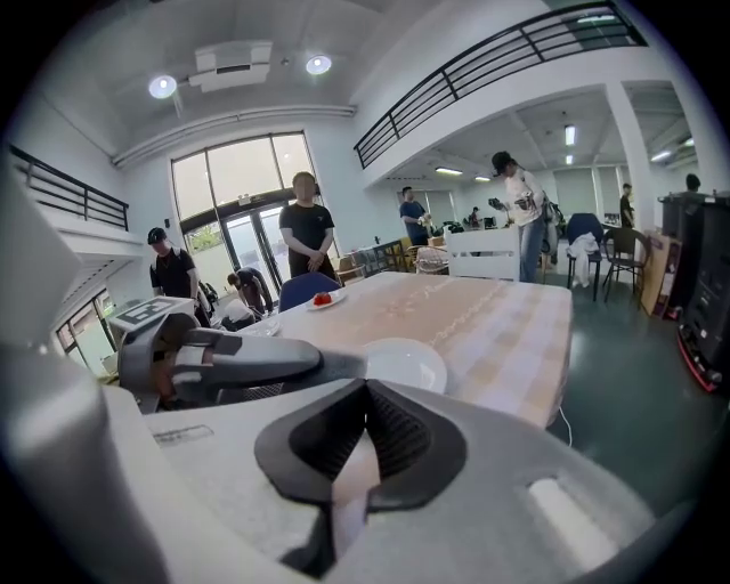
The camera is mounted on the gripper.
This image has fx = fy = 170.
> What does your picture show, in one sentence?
It shows a fisheye view past a gripper towards a cloth-covered table with plates, in a large room with several people.
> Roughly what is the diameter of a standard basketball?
A standard basketball is about 24 centimetres in diameter.
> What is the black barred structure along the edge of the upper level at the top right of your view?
A railing.
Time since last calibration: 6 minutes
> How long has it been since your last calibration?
6 minutes.
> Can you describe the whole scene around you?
I'm in a bright, high-ceilinged indoor space with a railed upper level, tall glass doors and a dark green floor. In front of my gripper is a table with a checked cloth and white plates, one of which holds something red. Several people are standing or working around the room, and there are chairs here and there.
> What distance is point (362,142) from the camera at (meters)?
3.47 m
